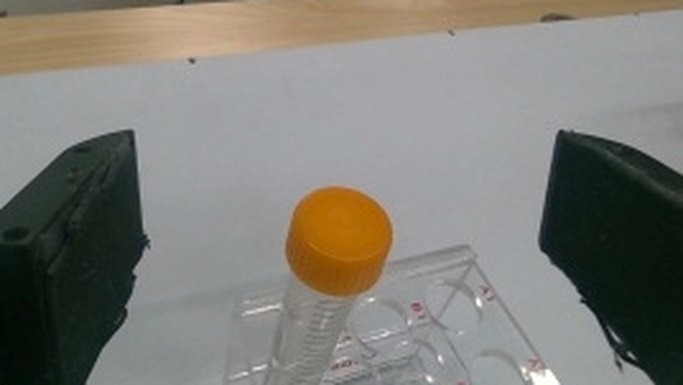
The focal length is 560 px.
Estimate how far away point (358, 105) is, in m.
0.339
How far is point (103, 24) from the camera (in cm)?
40.4
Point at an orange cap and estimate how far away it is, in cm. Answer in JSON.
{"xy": [340, 225], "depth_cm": 11.1}
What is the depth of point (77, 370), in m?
0.072
